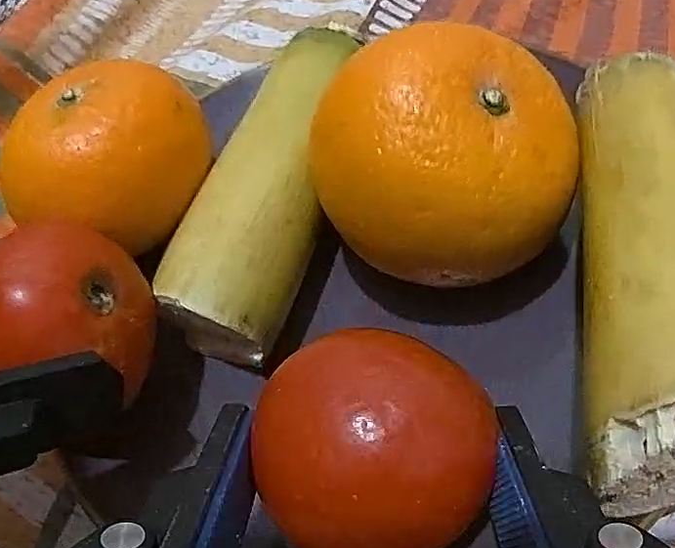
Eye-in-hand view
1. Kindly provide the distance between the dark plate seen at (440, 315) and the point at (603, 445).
2.7 inches
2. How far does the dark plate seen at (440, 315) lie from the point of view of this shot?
6.1 inches
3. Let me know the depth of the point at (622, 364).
3.7 inches
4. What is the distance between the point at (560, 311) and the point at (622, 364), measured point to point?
2.1 inches
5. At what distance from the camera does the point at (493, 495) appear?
4.0 inches
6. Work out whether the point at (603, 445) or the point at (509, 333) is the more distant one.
the point at (509, 333)
